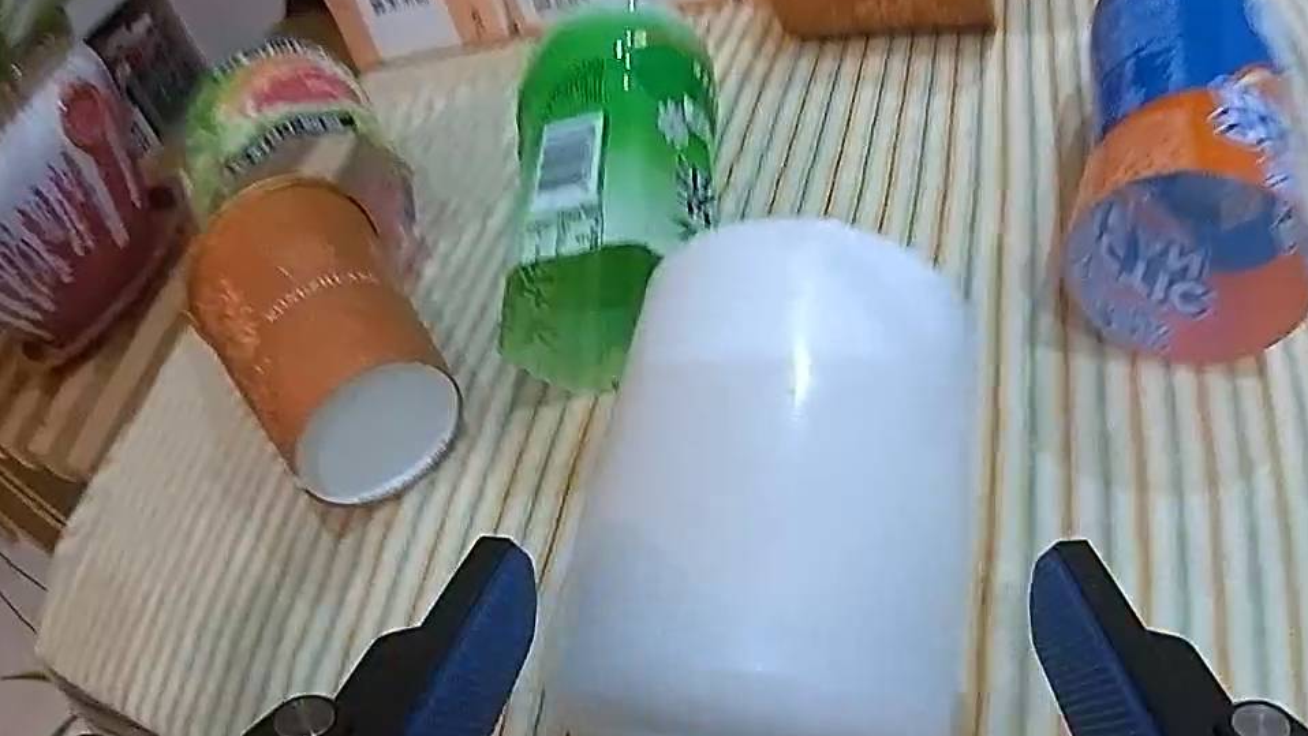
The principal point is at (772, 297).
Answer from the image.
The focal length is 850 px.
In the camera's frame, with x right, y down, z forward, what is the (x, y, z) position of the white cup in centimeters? (-0.2, 4.3, 12.2)
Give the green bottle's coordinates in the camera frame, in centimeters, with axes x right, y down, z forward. (-4.6, -6.9, 23.2)
